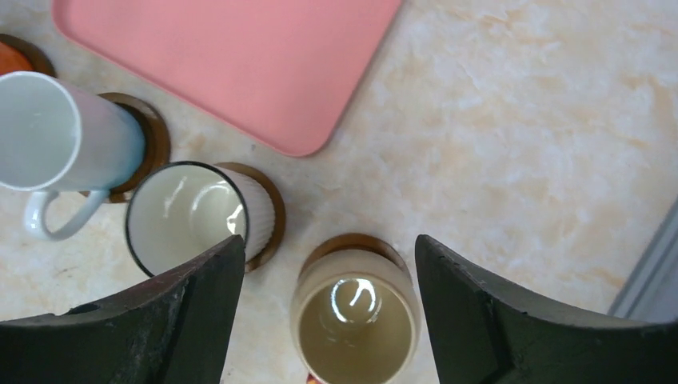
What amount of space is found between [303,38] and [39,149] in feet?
0.84

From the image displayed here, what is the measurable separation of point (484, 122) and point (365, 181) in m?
0.13

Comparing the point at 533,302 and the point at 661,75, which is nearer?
the point at 533,302

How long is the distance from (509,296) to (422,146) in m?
0.27

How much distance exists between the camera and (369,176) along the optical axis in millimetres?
338

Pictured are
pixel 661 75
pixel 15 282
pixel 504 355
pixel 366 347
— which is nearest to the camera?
pixel 504 355

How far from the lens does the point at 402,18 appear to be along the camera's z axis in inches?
13.27

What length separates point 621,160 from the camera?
328 mm

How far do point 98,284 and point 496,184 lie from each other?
41.0cm

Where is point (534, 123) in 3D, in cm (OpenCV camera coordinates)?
(18.9, -6.8, 33.1)

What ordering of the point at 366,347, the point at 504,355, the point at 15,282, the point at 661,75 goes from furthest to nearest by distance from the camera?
the point at 15,282 → the point at 661,75 → the point at 366,347 → the point at 504,355

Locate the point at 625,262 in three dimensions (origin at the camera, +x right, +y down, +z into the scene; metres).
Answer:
(0.274, 0.066, 0.327)

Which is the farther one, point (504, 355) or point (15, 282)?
point (15, 282)

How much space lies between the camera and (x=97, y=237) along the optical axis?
1.142 feet

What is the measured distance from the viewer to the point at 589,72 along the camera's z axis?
330 mm

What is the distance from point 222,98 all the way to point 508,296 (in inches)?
12.78

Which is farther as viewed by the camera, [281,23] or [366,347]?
[281,23]

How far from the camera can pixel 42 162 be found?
0.967 ft

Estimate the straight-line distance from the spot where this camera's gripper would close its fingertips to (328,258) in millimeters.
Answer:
133

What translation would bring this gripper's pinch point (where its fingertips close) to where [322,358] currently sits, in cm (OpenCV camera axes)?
(-0.8, 10.1, 10.6)

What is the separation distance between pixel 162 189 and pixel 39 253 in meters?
0.21

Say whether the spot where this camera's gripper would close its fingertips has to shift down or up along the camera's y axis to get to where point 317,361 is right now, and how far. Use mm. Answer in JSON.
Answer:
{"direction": "down", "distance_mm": 99}

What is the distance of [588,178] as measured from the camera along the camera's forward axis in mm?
329

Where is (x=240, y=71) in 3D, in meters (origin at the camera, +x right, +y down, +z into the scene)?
(-0.098, -0.121, 0.341)

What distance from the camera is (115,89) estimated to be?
0.35 metres

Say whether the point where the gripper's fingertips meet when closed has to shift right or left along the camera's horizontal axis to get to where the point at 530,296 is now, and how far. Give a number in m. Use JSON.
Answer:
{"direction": "right", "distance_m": 0.051}

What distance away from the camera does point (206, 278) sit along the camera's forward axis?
4.06 inches
